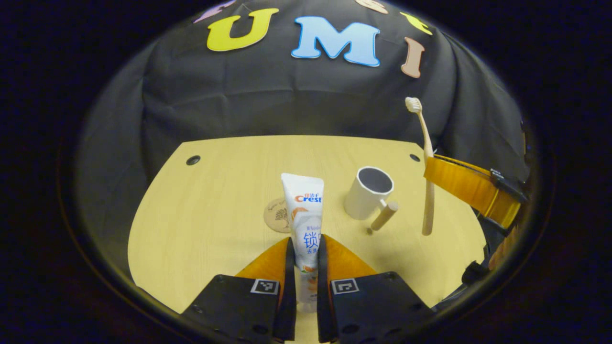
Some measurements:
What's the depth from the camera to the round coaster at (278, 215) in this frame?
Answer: 313 millimetres
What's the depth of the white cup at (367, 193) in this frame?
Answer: 266 millimetres
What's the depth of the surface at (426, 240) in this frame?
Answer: 270 millimetres
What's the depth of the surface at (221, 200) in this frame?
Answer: 328 millimetres
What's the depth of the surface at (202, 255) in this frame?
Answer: 210 millimetres
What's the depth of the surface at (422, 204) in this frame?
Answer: 374 millimetres
